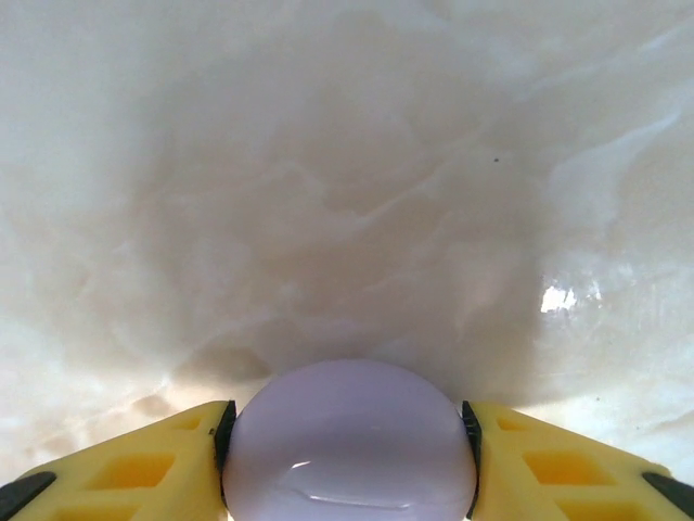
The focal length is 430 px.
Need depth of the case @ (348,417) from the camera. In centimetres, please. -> 7.5 cm
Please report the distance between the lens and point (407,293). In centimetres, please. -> 8.7 cm
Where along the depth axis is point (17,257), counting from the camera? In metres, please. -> 0.094 m
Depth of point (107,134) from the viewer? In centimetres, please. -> 7.9 cm
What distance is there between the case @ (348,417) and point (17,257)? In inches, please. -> 3.2 in
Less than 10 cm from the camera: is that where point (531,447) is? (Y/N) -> Y
